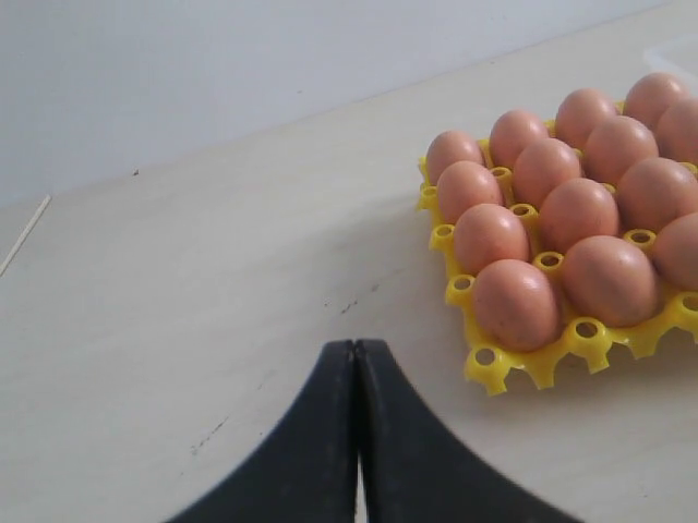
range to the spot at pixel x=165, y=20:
58.2 centimeters
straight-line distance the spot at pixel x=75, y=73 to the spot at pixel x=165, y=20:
11.8 centimeters
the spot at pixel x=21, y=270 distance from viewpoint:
53.6 centimeters
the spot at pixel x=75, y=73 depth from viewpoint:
59.9 centimeters
